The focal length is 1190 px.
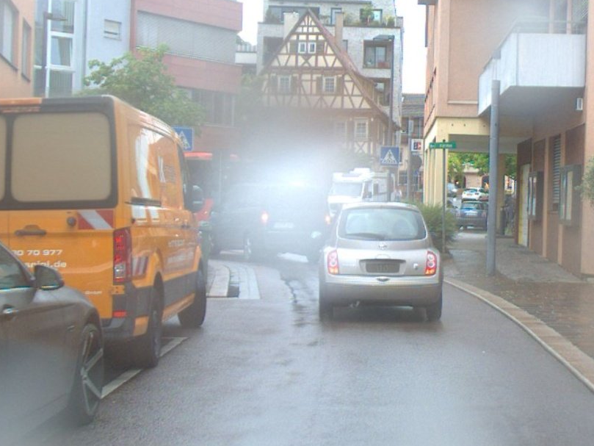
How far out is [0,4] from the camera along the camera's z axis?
26449mm

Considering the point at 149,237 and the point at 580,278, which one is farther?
the point at 580,278

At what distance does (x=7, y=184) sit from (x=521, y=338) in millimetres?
6104

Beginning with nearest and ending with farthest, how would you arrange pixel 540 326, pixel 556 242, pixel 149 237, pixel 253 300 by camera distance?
pixel 149 237 < pixel 540 326 < pixel 253 300 < pixel 556 242

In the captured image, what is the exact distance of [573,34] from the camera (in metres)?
26.1

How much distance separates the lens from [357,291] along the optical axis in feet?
49.5

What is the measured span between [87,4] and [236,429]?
4660 cm

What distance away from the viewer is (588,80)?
23.2 meters

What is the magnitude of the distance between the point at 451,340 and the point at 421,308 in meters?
2.36

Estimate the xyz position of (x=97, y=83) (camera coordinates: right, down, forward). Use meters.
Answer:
(-7.14, -4.80, 43.68)

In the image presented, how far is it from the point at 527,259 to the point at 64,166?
20305mm

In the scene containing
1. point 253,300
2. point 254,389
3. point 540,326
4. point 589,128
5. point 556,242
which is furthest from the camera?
point 556,242

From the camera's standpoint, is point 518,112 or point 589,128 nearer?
point 589,128

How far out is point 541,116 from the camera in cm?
3086

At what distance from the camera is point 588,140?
23122 mm

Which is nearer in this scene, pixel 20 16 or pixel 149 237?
pixel 149 237

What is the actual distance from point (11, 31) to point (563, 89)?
12667 mm

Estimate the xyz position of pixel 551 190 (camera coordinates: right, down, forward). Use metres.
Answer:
(6.28, -0.75, 28.93)

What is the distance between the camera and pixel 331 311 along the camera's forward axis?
50.1ft

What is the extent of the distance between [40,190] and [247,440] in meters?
3.33

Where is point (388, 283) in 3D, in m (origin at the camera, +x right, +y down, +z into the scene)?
(1.16, 0.73, 15.07)

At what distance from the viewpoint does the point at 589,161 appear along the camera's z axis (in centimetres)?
2311

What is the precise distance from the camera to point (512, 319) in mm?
15631
